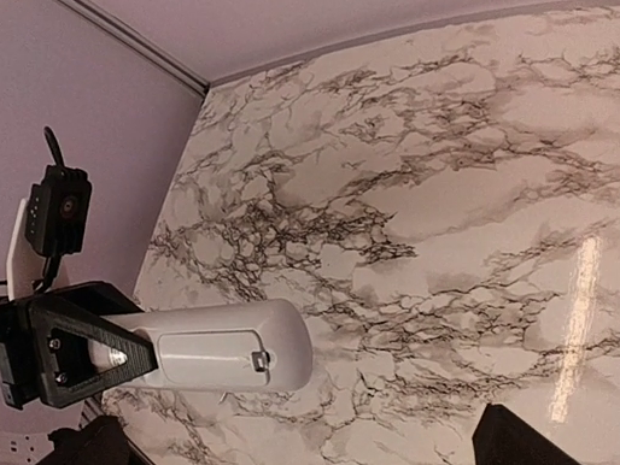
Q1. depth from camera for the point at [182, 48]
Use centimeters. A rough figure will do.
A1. 79 cm

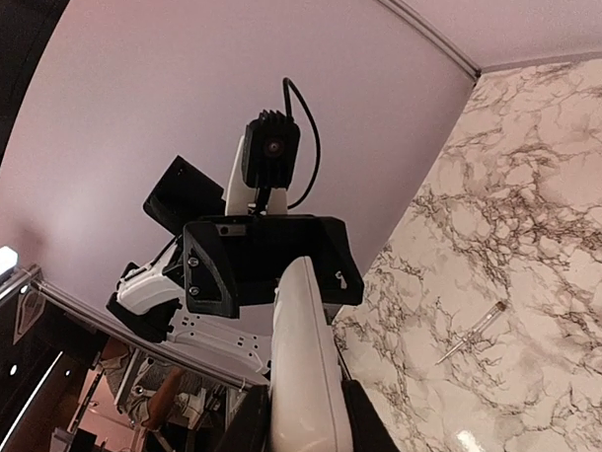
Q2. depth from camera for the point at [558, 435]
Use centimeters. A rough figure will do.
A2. 23 cm

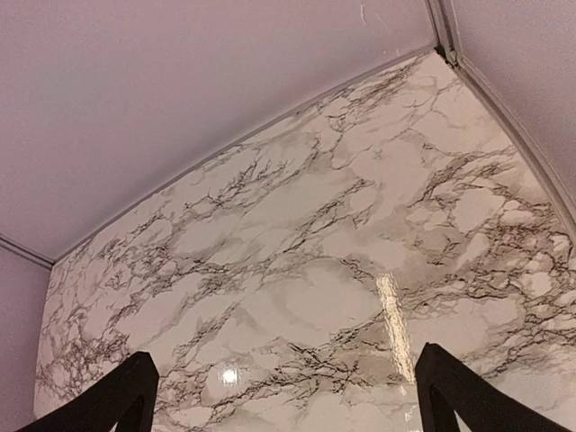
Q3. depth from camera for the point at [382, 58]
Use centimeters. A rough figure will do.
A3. 43 cm

